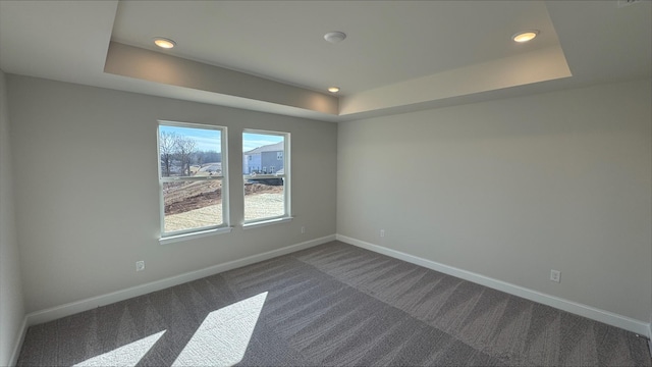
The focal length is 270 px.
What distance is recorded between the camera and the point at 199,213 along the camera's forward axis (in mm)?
3551

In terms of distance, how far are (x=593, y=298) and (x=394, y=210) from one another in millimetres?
2384

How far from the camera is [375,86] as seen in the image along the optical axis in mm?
3639

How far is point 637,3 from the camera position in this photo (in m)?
1.29

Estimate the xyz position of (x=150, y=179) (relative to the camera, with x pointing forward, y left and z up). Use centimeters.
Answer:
(307, 202, 4)

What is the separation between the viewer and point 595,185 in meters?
2.63

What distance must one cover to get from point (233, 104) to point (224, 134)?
45cm

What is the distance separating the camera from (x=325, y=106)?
4062 millimetres

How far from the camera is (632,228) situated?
8.13ft

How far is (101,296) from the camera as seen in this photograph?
2793 mm

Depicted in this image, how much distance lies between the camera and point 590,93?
262cm

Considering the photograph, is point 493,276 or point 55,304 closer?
point 55,304

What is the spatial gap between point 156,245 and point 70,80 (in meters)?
1.85

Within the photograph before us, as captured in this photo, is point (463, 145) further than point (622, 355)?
Yes

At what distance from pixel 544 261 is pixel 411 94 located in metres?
2.43

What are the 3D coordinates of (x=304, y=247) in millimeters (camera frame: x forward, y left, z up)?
(4707, 385, -1120)

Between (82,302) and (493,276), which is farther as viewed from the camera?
(493,276)

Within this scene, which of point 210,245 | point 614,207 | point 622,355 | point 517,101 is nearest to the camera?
point 622,355

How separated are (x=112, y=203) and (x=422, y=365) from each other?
10.9 feet

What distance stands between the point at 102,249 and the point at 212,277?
4.07 ft

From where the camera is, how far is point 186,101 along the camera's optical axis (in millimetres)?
3287

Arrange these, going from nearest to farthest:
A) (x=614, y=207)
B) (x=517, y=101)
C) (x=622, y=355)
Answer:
(x=622, y=355) → (x=614, y=207) → (x=517, y=101)

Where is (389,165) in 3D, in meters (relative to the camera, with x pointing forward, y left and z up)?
(4.35, -1.04, 0.29)
